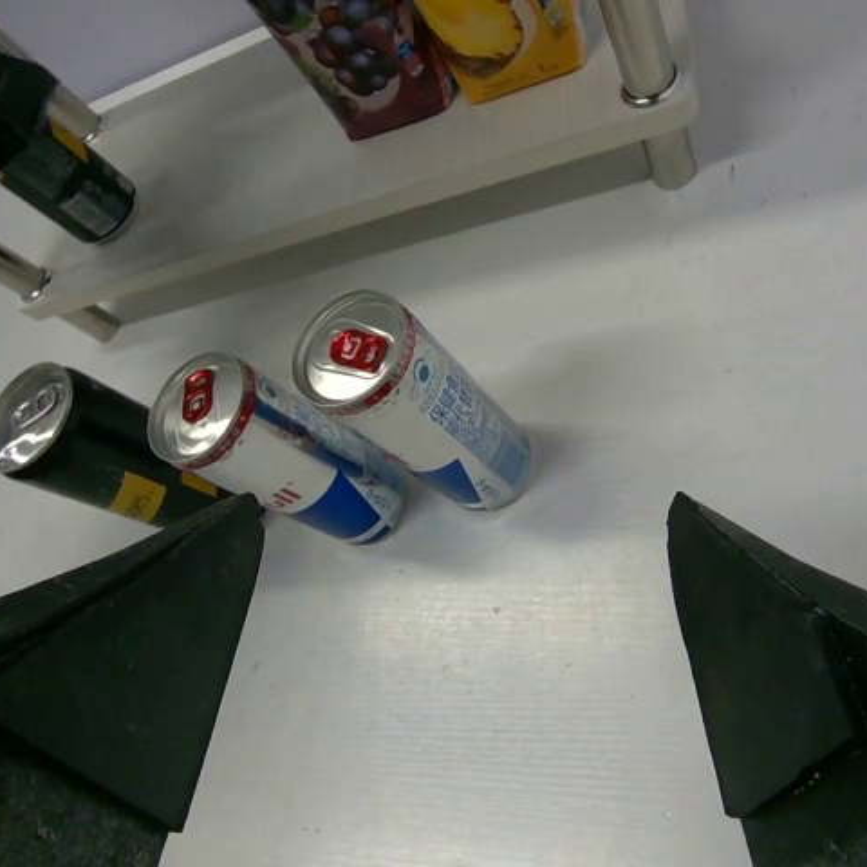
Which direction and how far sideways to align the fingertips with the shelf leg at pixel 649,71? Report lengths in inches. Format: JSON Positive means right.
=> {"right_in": 3.2}
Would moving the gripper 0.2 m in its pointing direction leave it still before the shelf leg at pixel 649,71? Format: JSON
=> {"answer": true}
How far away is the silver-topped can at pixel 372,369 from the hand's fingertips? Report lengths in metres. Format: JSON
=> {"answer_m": 0.125}
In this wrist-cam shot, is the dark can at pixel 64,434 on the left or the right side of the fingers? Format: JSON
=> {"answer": "left"}
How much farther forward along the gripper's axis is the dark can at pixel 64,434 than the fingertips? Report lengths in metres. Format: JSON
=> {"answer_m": 0.114}
